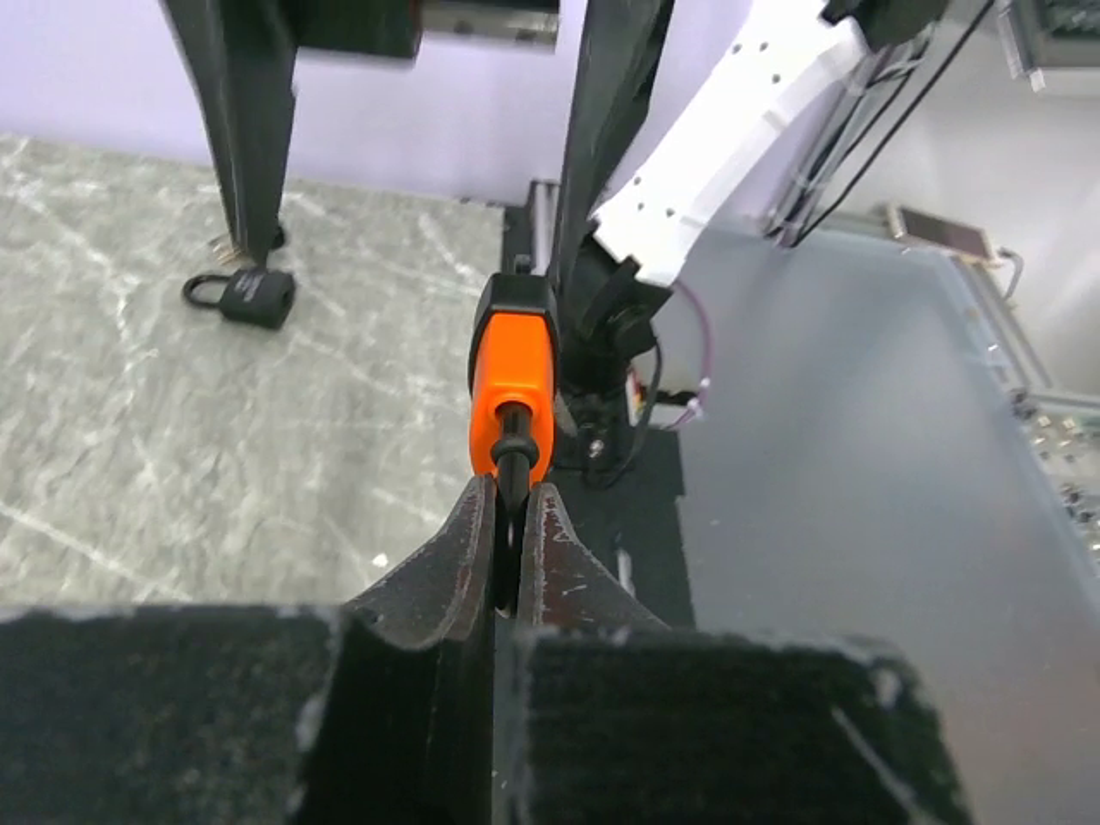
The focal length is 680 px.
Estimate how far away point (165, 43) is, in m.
0.643
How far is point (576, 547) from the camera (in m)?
0.102
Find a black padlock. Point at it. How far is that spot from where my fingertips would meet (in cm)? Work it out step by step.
Where the fingertips would meet: at (521, 496), depth ≈ 14.9 cm
Black padlock: at (258, 296), depth ≈ 56.5 cm
Forward = object depth − fingertip depth = 56.5 − 14.9 = 41.6 cm
Right of the fingertips ≈ -23.8 cm
Down from the fingertips ≈ -11.9 cm
Straight-line distance = √(forward² + right² + down²) = √(41.6² + (-23.8)² + (-11.9)²) = 49.4 cm
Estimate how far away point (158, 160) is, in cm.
68.4
